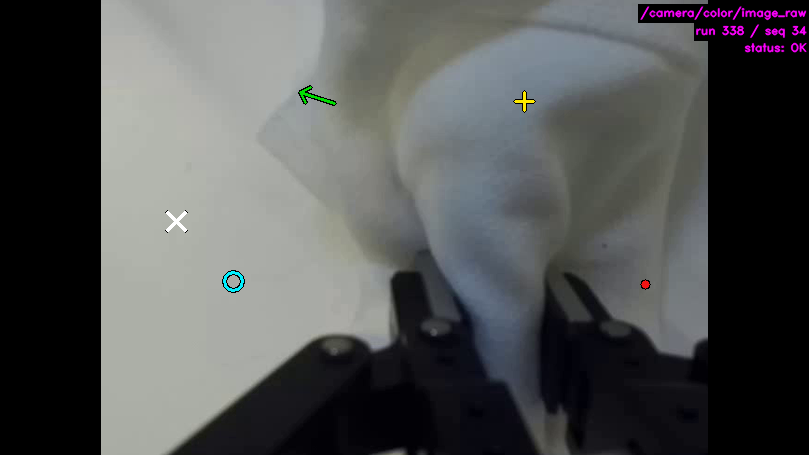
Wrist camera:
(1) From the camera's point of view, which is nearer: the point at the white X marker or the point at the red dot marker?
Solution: The point at the red dot marker
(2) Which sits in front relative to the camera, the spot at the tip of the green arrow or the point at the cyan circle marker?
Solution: The spot at the tip of the green arrow
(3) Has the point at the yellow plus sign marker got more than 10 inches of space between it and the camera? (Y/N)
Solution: N
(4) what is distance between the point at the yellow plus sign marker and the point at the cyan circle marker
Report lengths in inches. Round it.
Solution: 5 inches
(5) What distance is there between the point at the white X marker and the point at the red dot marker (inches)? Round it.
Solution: 5 inches
